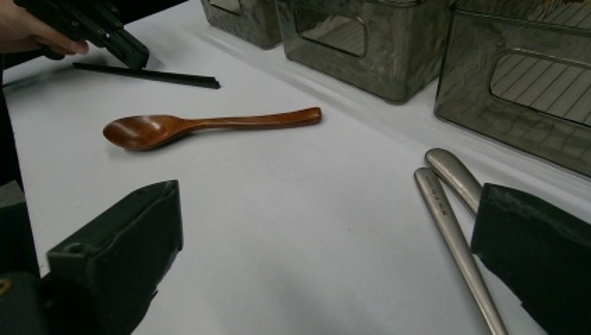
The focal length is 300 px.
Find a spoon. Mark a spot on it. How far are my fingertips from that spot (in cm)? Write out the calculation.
Where the fingertips would meet: pixel (319, 185), depth ~ 11.2 cm
Spoon: pixel (142, 131), depth ~ 25.1 cm
Forward = object depth - fingertip depth = 25.1 - 11.2 = 13.9 cm
Right of the fingertips ~ -13.5 cm
Down from the fingertips ~ -3.6 cm
Straight-line distance = sqrt(forward**2 + right**2 + down**2) = sqrt(13.9**2 + (-13.5)**2 + (-3.6)**2) = 19.7 cm
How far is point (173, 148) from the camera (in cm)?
25.1
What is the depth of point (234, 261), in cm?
17.1
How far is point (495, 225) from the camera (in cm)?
7.8
